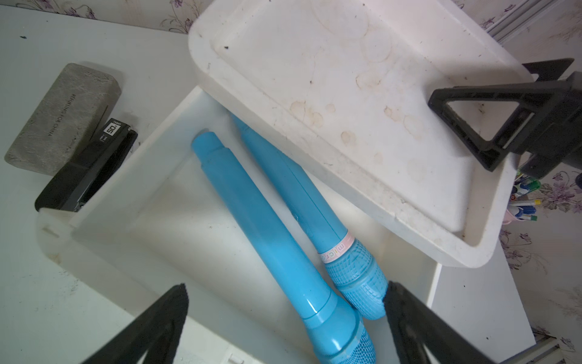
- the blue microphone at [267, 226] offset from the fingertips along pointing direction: 8 centimeters.
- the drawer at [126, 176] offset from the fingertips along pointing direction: 5 centimeters.
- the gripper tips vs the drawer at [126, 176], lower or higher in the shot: Lower.
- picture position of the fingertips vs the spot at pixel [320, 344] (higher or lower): Higher.
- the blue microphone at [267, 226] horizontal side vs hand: Left.
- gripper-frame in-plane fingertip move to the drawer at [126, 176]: 10 centimeters to the left and 3 centimeters up.
